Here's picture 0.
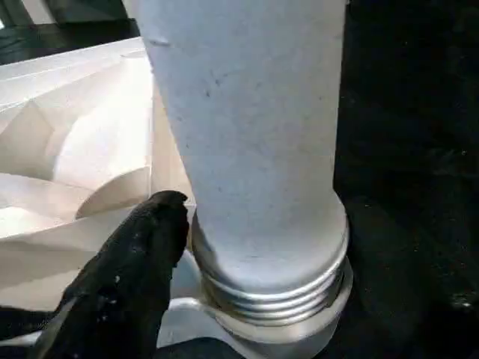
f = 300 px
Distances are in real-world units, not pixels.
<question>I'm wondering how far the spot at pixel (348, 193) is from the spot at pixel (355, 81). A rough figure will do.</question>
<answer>Roughly 15 centimeters in a straight line.</answer>
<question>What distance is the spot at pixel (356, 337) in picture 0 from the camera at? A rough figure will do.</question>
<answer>It's roughly 12 centimeters from the lens.</answer>
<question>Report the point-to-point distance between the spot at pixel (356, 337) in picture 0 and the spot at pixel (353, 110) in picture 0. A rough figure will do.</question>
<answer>Roughly 18 centimeters.</answer>
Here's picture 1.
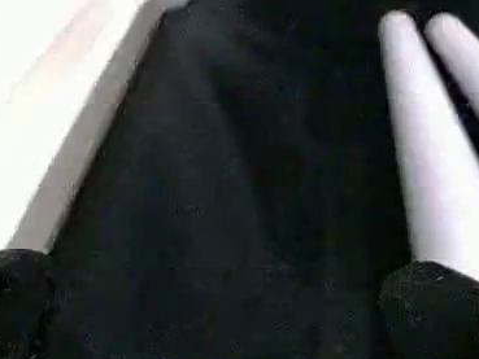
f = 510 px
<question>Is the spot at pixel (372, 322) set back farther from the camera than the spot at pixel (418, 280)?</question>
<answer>Yes</answer>
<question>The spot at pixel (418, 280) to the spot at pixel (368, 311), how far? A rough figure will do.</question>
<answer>About 14 centimeters apart.</answer>
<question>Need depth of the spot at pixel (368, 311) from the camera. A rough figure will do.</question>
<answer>The depth is 22 centimeters.</answer>
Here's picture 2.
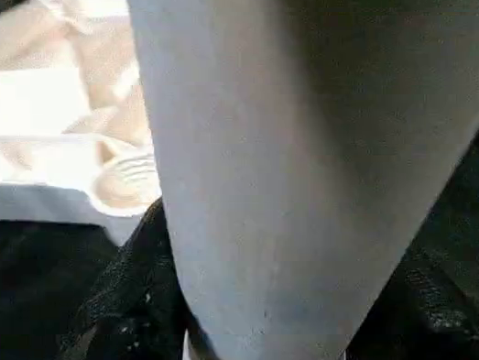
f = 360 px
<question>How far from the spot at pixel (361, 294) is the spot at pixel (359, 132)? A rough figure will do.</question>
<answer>That's roughly 4 centimeters.</answer>
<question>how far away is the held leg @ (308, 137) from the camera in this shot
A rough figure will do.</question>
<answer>4 centimeters, roughly.</answer>
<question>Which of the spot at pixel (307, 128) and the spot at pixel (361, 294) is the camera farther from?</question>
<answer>Looks like the spot at pixel (361, 294).</answer>
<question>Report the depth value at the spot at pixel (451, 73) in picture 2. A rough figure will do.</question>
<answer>Maybe 4 centimeters.</answer>
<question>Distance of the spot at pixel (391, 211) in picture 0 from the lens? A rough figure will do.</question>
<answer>16 centimeters or so.</answer>
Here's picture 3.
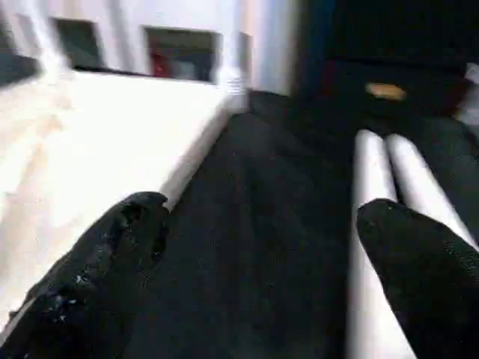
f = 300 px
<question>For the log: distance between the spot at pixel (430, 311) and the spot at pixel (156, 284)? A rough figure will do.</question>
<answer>Close to 20 centimeters.</answer>
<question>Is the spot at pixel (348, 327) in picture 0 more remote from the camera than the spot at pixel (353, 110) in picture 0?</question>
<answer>No</answer>
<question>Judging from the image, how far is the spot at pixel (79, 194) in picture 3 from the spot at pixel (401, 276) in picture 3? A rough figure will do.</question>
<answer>Roughly 31 centimeters in a straight line.</answer>
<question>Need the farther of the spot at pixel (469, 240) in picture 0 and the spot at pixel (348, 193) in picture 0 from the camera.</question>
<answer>Farther: the spot at pixel (348, 193) in picture 0</answer>
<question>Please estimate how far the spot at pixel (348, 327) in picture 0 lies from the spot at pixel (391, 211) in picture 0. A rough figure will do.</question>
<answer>Roughly 7 centimeters.</answer>
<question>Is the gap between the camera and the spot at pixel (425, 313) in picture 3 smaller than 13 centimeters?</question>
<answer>Yes</answer>
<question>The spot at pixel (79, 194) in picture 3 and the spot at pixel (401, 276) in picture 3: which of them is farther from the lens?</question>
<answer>My answer is the spot at pixel (79, 194) in picture 3.</answer>
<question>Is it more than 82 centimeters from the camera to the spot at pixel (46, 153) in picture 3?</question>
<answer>No</answer>
